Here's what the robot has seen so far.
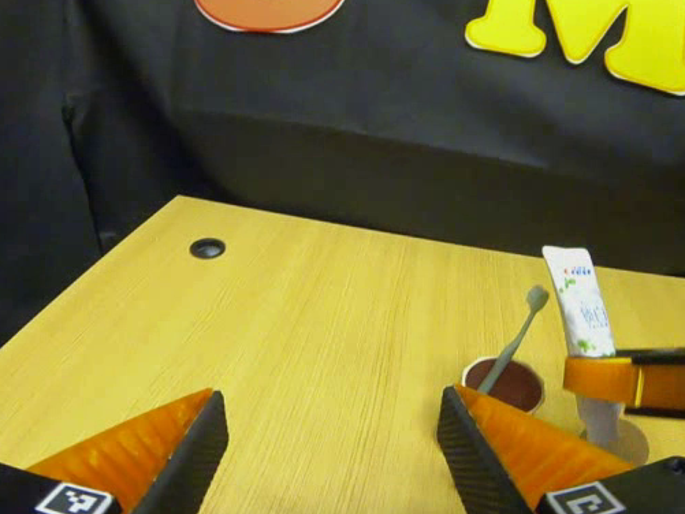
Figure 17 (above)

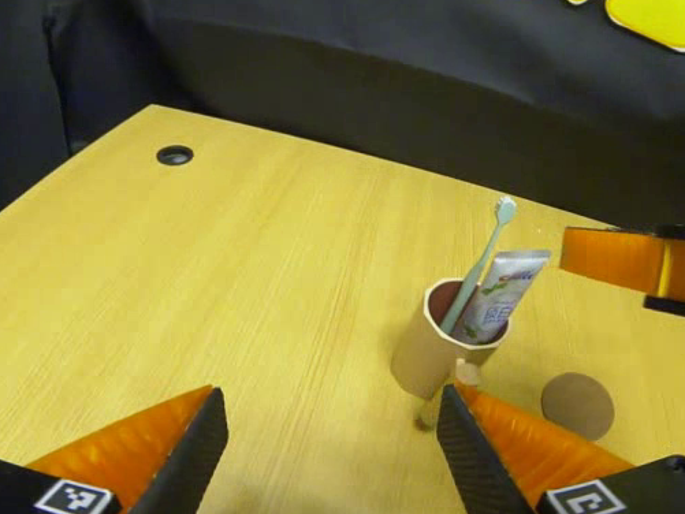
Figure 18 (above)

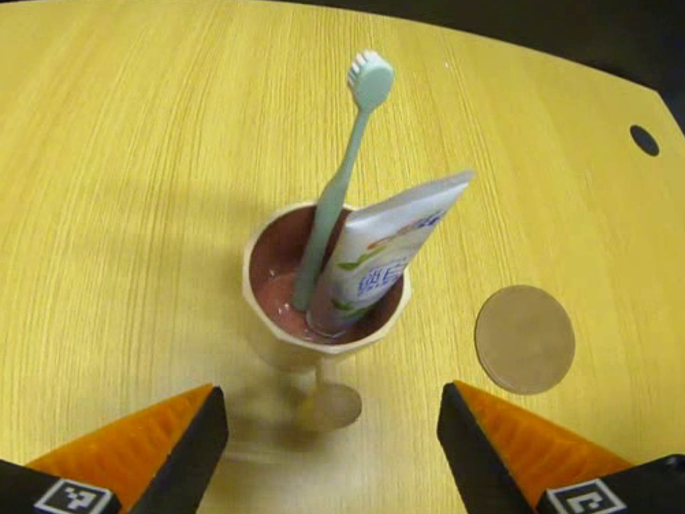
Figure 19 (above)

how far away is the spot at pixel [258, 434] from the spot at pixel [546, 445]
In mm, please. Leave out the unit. 174
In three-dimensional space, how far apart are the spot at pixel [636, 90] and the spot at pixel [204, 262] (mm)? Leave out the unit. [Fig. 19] 655
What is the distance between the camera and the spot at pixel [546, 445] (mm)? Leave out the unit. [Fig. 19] 104
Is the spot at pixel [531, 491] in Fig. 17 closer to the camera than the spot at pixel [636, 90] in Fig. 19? yep
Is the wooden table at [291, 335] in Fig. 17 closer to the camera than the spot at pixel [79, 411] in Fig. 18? nope
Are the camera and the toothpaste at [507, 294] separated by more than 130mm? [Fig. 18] yep
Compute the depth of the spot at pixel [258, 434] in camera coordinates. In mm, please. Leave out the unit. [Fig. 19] 231
